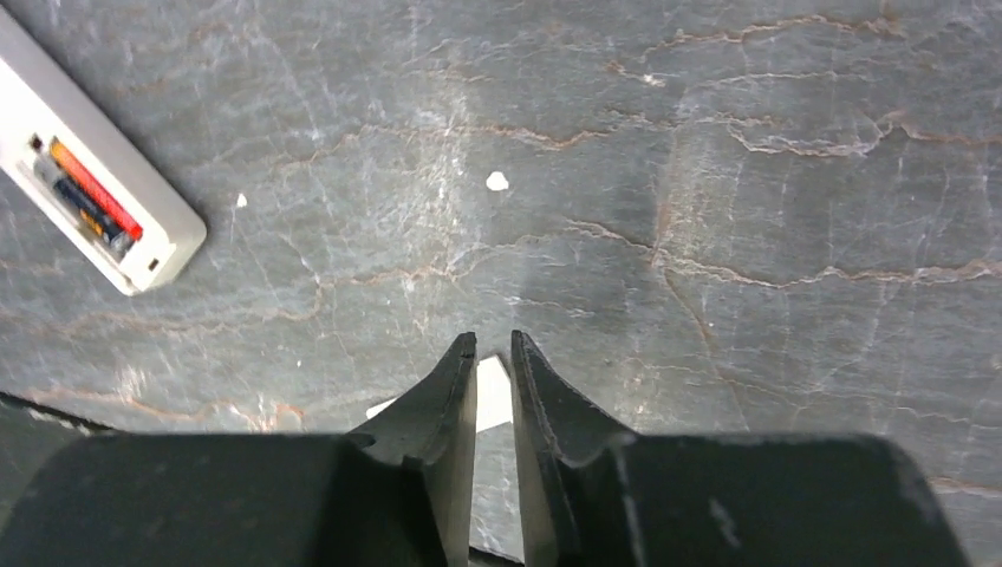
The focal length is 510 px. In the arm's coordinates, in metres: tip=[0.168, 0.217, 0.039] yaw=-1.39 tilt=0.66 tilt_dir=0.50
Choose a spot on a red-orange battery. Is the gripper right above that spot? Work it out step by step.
Red-orange battery: at (60, 154)
Where the gripper would land: (515, 312)
Gap right in the picture ≈ -0.159 m
Gap up in the picture ≈ 0.054 m
Picture right, in the arm's axes = (cos(yaw), sin(yaw)) = (cos(-1.39), sin(-1.39)) = (0.180, -0.984)
Picture up, in the arm's axes = (-sin(yaw), cos(yaw)) = (0.984, 0.180)
Move = gap right · picture right + gap up · picture up = -0.159 · (0.180, -0.984) + 0.054 · (0.984, 0.180) = (0.025, 0.166) m
Goal = tip + move = (0.168, 0.217) + (0.025, 0.166) = (0.193, 0.383) m
Distance to move = √(0.025² + 0.166²) = 0.168 m
Lined up (within 0.02 m)? 0.168 ≥ 0.02, so no
